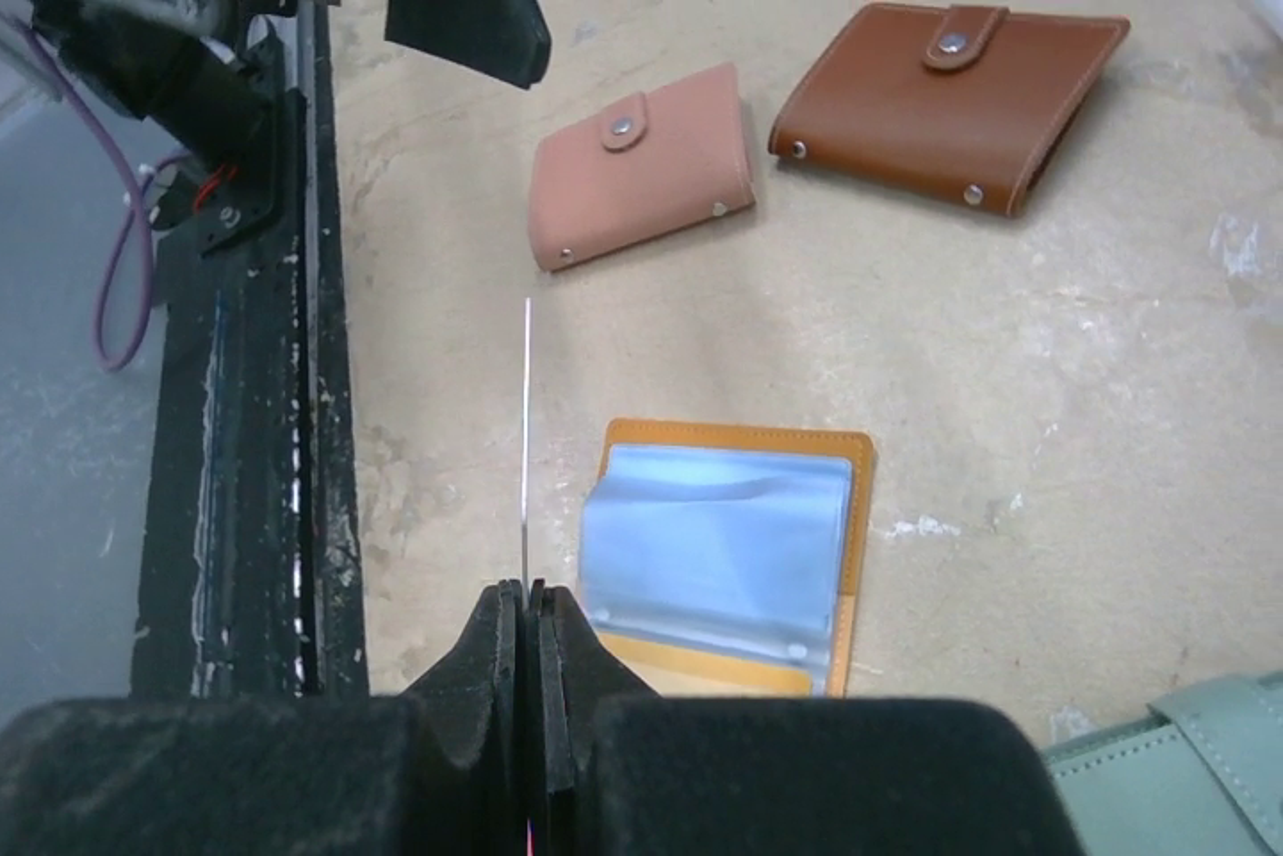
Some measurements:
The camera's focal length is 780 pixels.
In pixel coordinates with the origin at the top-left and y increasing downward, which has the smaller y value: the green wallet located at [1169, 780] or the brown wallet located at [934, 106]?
the brown wallet

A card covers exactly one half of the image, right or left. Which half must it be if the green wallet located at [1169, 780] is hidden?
right

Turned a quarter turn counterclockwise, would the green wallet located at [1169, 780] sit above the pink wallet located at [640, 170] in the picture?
yes

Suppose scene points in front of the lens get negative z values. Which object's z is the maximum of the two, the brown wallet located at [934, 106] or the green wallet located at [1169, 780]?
the green wallet

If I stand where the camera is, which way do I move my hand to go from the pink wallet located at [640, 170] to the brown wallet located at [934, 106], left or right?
right

